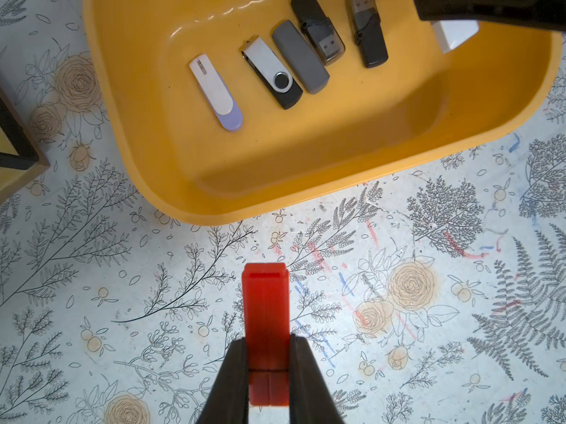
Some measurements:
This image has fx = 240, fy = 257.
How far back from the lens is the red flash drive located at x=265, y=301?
About 74 mm.
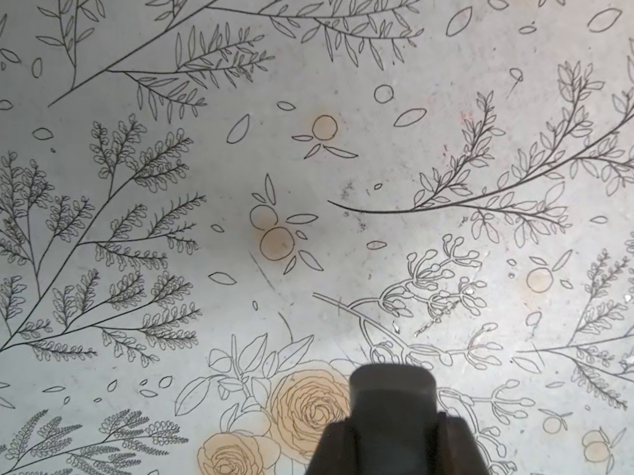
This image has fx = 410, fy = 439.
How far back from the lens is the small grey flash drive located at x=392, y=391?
About 86 mm.
